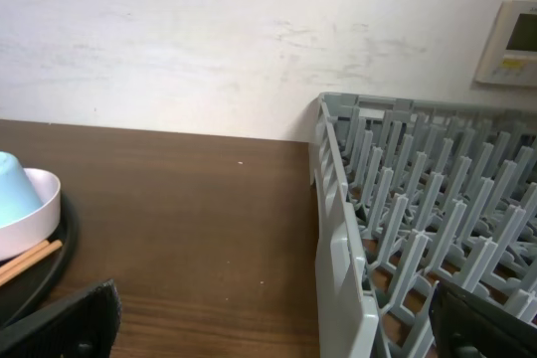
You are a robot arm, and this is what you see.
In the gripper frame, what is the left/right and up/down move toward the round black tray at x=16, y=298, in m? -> Left by 0.227 m / down by 0.145 m
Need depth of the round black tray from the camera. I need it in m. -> 0.284 m
